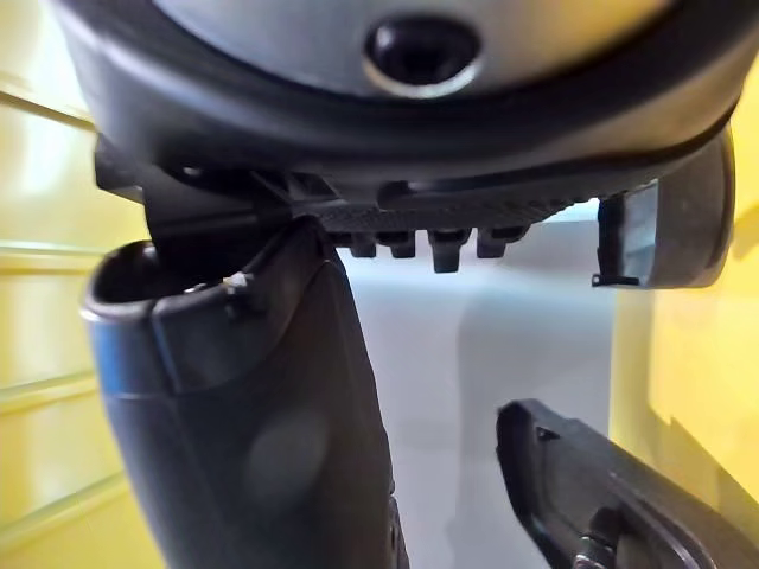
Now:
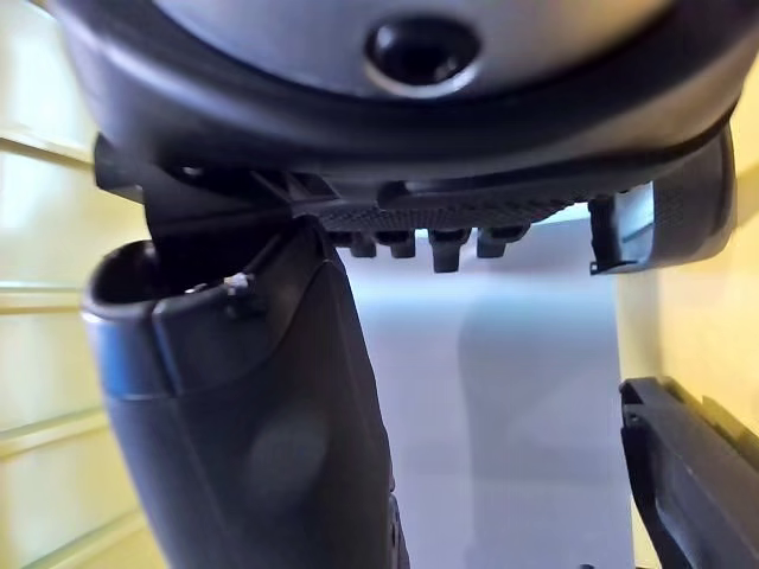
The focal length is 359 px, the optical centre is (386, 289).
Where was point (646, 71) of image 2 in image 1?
moved
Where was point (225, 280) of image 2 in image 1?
on the gripper
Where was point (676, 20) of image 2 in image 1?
on the gripper
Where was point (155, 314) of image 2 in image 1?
on the gripper
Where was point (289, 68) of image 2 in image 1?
moved
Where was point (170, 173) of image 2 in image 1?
on the gripper
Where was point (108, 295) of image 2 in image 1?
on the gripper
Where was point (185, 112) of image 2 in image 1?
on the gripper
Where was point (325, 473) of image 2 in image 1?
on the gripper
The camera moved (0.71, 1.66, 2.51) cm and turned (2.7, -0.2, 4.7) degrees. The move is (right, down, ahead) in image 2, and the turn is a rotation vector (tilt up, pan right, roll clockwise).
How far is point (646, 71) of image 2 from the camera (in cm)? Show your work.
Match in image 1: it moved, so can't triangulate
Depth by eye ≈ 7.1 cm
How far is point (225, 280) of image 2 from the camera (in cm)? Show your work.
Match in image 1: it moves with the camera, so can't triangulate
Depth by eye ≈ 5.6 cm
